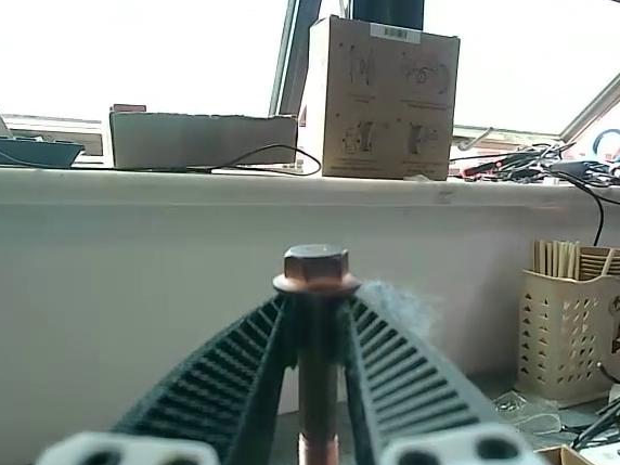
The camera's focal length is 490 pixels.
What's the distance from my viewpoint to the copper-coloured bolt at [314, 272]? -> 4.6 in
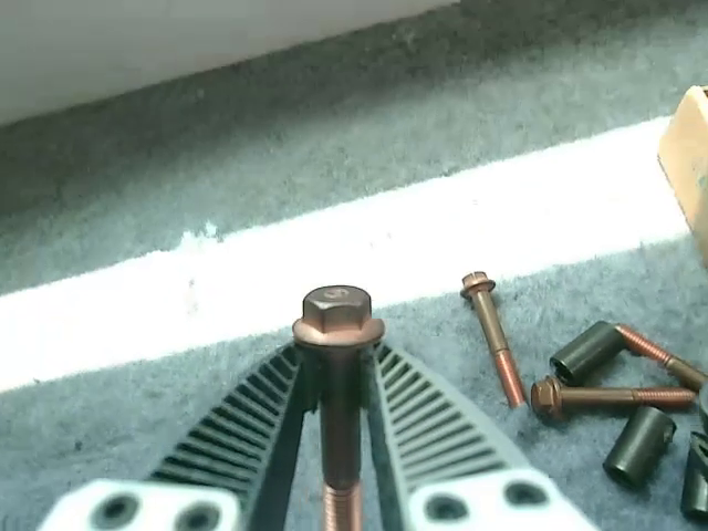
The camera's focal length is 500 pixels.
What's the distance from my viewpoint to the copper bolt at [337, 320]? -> 4.7 in
